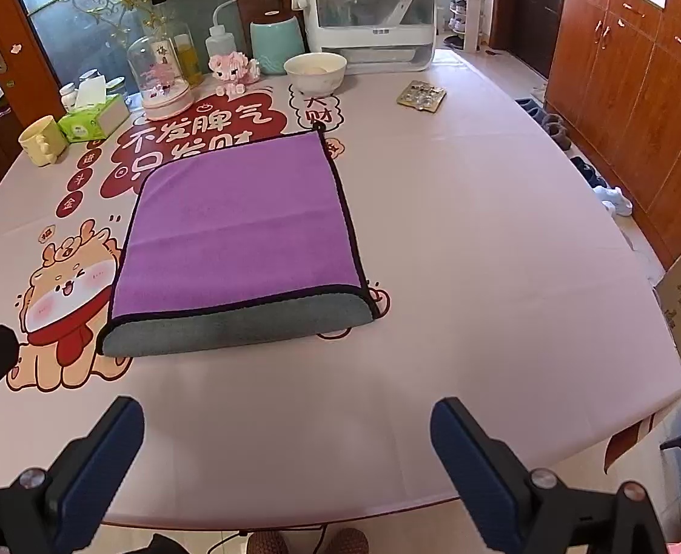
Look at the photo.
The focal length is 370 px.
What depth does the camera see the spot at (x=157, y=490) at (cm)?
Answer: 26.7 cm
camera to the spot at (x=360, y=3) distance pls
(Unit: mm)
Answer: 563 mm
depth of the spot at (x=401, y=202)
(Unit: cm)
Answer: 46.6 cm
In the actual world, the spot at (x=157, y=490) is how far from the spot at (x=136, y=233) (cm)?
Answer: 33.0 cm
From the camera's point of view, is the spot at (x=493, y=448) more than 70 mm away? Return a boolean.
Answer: true
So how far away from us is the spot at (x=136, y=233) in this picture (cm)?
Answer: 44.2 cm
